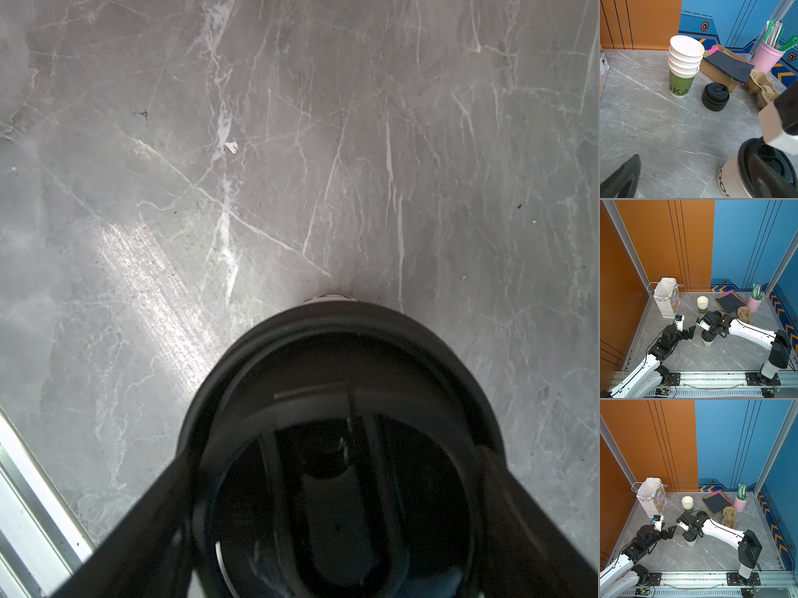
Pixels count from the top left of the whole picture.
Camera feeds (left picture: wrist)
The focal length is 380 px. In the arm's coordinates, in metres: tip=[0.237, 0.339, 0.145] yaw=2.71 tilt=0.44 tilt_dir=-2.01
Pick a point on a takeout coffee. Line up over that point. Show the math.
Takeout coffee: pixel (336, 387)
Spot straight below the gripper: (333, 467)
Gap right in the image ≈ 0.001 m
Gap up in the image ≈ 0.025 m
Image right, in the arm's axes = (cos(yaw), sin(yaw)) = (cos(2.71), sin(2.71)) = (-0.908, 0.418)
Image up, in the arm's axes = (-sin(yaw), cos(yaw)) = (-0.418, -0.908)
Move = gap right × image right + gap up × image up = 0.001 × (-0.908, 0.418) + 0.025 × (-0.418, -0.908) = (-0.011, -0.022) m
Target = tip + move = (0.237, 0.339) + (-0.011, -0.022) = (0.226, 0.317) m
Distance to move = √((-0.011)² + (-0.022)²) = 0.025 m
Already lined up (within 0.02 m)? 0.025 ≥ 0.02, so no
